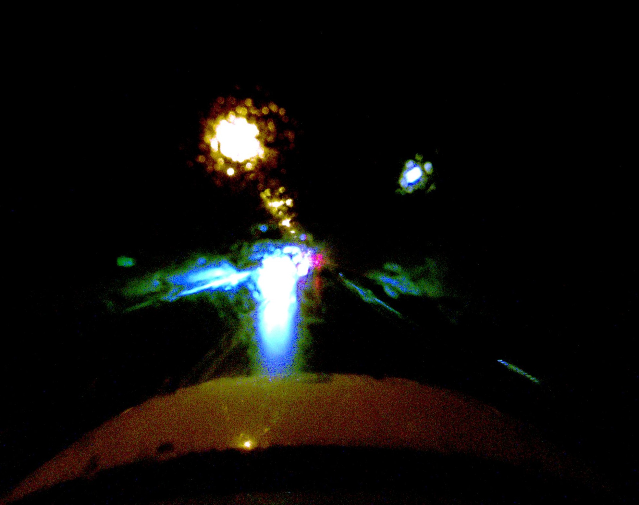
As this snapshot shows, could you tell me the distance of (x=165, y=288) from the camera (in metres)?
13.8

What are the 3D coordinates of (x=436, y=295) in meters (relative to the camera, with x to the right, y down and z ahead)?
(3.31, 1.18, 9.06)

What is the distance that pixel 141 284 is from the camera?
473 inches

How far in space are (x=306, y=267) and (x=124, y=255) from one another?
1655 cm

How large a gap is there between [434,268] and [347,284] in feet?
23.5

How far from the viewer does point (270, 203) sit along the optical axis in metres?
19.7

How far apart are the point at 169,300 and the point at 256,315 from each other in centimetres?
472

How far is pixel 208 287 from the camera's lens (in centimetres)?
1561

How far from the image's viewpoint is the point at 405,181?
9.45 metres

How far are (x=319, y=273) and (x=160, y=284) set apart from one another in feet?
48.4

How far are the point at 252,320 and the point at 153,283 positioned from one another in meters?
7.68

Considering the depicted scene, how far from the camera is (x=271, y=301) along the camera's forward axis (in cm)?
1063

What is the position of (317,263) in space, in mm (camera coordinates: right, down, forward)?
(-145, 891, 26501)

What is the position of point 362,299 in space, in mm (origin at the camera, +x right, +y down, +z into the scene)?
(1460, 1558, 10638)

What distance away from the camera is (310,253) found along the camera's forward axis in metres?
26.6

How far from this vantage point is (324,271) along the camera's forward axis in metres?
26.7

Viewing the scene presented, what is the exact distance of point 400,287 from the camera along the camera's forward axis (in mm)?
12482

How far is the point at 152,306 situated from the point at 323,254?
1789 centimetres
